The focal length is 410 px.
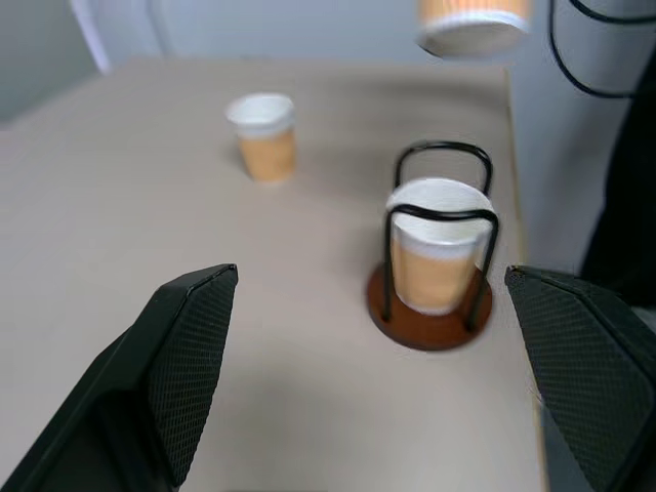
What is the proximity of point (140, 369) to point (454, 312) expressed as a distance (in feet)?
0.906

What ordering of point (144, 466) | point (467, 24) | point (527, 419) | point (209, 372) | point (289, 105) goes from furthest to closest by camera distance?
point (289, 105)
point (527, 419)
point (467, 24)
point (209, 372)
point (144, 466)

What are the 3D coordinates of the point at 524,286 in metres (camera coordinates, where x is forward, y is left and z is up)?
(0.097, -0.047, -0.009)

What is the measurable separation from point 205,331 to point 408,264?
20.6 cm

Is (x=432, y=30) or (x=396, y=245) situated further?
(x=396, y=245)

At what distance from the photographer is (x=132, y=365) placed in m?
0.061

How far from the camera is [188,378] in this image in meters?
0.073

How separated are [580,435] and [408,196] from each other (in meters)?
0.216

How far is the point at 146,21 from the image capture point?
92.7 cm

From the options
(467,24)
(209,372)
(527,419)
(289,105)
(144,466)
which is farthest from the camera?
(289,105)

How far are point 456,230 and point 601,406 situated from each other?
0.184 metres

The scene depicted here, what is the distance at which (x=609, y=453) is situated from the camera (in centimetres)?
6.6

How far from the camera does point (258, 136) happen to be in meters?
0.426

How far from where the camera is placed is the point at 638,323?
0.068 metres

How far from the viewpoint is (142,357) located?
6.2 cm

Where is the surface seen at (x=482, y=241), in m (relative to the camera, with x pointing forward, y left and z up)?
(0.251, -0.095, 0.004)

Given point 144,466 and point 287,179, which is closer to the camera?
point 144,466

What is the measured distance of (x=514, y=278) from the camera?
0.338 ft

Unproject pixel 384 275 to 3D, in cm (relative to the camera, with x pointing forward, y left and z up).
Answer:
(28.2, -3.9, -1.9)

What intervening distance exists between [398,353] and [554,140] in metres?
0.757

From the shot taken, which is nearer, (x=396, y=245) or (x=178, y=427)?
(x=178, y=427)

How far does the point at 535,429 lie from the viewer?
0.254m

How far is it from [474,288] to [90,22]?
1060mm
